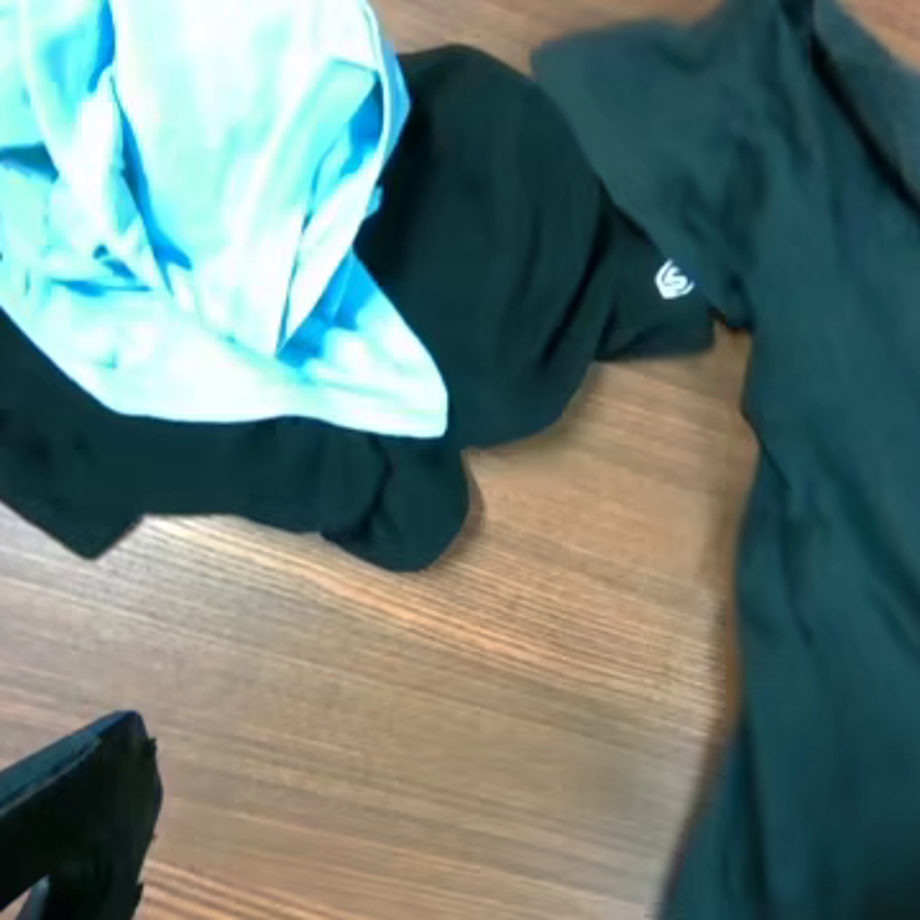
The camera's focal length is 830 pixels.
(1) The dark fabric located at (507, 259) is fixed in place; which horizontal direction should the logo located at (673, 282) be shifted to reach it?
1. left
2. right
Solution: 1. left
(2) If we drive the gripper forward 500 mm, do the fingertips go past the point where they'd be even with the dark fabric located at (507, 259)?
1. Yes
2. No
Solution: 1. Yes
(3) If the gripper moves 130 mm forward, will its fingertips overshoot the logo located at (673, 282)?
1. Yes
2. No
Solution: 2. No
